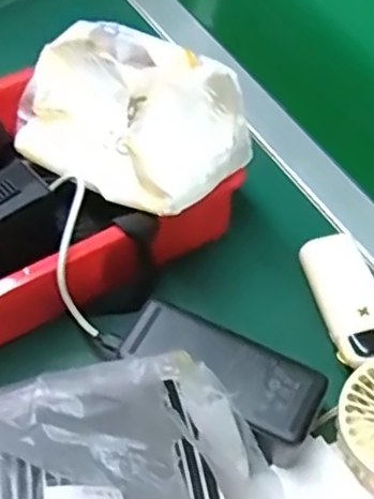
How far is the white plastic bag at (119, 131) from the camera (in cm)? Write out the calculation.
Edge pixels: (32, 72), (249, 162)
True span ≈ 15.7 cm
Span in the image = sqrt((249 - 32)^2 + (162 - 72)^2) = 235 px
Focal length ≈ 650 px
Distance from the camera = focal length * true span / span in the image = 650 * 15.7 / 235 = 43.4 cm
